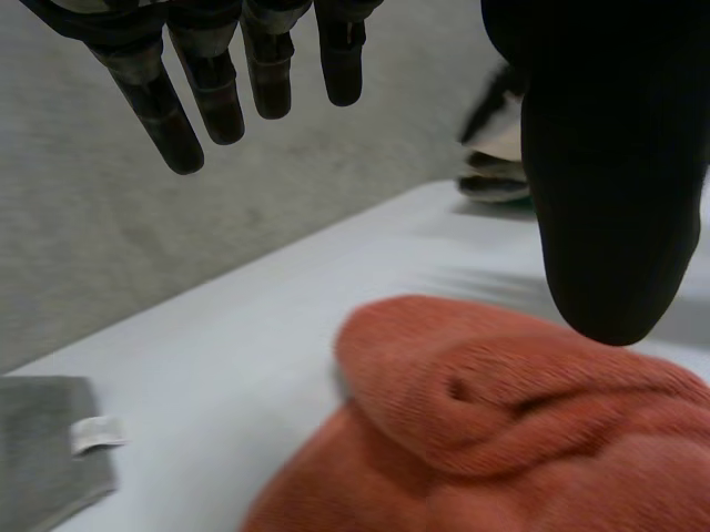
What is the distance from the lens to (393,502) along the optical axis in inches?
8.70

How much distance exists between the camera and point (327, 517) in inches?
8.87

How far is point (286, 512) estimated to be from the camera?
23.5cm

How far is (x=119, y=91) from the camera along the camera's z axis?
0.602 meters

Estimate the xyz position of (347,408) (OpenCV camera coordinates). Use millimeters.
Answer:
(-6, 98, 306)

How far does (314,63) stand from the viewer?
779mm

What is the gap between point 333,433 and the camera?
28.3 cm

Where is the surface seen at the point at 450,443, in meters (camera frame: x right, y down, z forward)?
(0.047, 0.086, 0.213)

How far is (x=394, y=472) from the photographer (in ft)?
0.782

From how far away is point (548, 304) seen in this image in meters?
0.388

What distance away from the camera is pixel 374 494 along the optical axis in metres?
0.229

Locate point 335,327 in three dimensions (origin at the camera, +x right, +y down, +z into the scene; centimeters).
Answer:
(-2.0, 5.8, 43.5)
